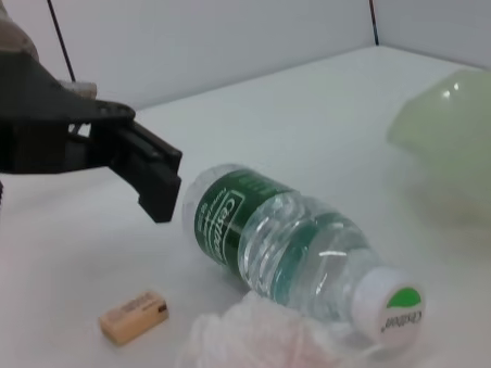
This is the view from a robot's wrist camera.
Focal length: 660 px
From the image, the width of the eraser at (140, 314) is estimated at 0.019 m.
For the cap at (389, 299), the width is 0.033 m.
In the real scene, the bottle at (294, 250) and the eraser at (140, 314) are separated by 0.103 m, point to point.
The bottle at (294, 250) has a depth from the camera of 0.328 m.
